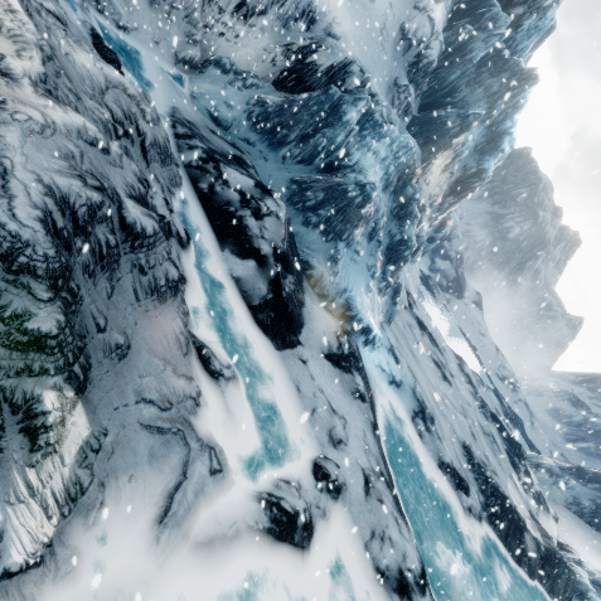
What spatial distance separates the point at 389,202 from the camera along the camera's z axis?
724 inches

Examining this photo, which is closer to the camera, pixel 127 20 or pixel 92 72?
pixel 92 72

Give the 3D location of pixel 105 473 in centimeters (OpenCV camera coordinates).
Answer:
(-230, 204, 442)

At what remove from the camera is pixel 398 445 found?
1400 cm

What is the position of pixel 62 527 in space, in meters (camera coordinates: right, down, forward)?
(-2.42, 2.31, 3.74)

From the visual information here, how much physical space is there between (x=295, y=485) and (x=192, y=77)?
47.8 ft

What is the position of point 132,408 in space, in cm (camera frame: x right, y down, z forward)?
(-223, 145, 507)

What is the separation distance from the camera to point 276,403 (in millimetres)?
8778

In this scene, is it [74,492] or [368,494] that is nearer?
[74,492]

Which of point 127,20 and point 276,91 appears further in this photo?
point 276,91

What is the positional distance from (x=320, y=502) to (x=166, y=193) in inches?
284

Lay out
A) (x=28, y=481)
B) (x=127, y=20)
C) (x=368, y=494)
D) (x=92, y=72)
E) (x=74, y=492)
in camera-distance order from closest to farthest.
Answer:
(x=28, y=481) < (x=74, y=492) < (x=92, y=72) < (x=368, y=494) < (x=127, y=20)

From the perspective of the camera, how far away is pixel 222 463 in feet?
20.0

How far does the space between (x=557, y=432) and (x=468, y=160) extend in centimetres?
6371

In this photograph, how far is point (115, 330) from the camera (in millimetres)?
5048

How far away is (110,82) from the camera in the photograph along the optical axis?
804cm

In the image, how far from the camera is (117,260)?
5.44 m

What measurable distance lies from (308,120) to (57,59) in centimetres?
1073

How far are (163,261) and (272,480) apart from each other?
4.30 metres

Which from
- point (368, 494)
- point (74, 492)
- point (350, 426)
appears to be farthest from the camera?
point (350, 426)

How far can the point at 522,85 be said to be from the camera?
1223 inches

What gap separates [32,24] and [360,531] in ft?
34.7

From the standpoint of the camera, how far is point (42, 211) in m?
3.96
